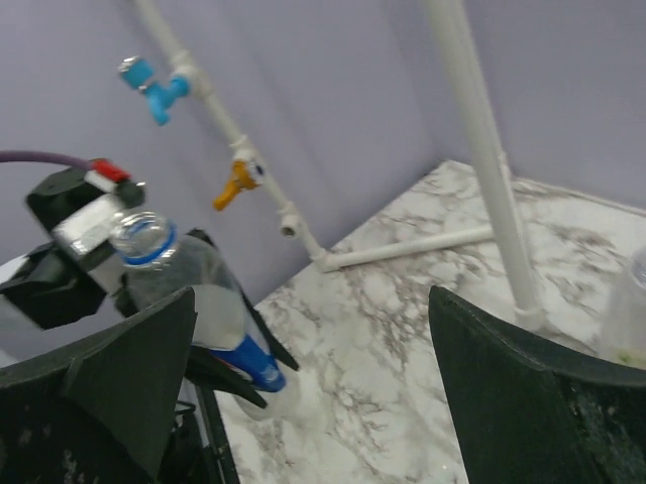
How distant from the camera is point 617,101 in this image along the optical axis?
1.749 feet

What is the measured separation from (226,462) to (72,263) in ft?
1.361

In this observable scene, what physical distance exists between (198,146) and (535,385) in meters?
0.744

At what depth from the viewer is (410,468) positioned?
18.69 inches

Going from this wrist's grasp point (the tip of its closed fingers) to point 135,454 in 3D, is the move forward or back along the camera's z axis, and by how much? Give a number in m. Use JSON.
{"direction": "back", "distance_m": 0.047}

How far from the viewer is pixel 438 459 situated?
46.8 cm

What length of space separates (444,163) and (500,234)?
0.538 meters

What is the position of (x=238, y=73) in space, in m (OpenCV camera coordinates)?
(-0.159, -0.312, 0.715)

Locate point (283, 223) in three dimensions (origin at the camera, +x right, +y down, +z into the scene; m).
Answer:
(-0.079, -0.040, 0.732)

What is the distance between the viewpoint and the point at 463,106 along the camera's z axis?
1.141 ft

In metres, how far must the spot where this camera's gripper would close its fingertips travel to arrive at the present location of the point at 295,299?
0.677

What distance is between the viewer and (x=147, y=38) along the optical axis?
2.090 feet

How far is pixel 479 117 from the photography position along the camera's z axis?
353 mm

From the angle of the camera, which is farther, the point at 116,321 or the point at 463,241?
the point at 116,321

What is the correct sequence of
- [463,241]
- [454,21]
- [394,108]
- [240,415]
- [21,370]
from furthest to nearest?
[394,108], [463,241], [240,415], [454,21], [21,370]

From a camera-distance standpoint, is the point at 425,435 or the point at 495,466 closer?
the point at 495,466

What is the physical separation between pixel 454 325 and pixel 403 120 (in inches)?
33.91

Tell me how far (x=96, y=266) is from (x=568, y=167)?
0.719 m

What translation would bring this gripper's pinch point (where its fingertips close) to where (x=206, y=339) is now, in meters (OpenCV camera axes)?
(-0.064, 0.036, 0.082)

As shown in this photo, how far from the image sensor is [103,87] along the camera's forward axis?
2.080ft

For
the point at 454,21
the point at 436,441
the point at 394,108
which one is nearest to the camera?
the point at 454,21

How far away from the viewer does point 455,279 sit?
65.9 centimetres

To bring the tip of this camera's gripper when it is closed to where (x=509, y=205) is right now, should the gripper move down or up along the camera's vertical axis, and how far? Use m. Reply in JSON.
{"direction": "up", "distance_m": 0.061}

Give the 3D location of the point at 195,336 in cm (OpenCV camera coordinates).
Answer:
(-7.5, 5.2, 22.6)

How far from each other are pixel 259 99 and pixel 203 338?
617 mm

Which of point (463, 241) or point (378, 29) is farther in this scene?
point (378, 29)

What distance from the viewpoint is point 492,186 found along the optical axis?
15.54 inches
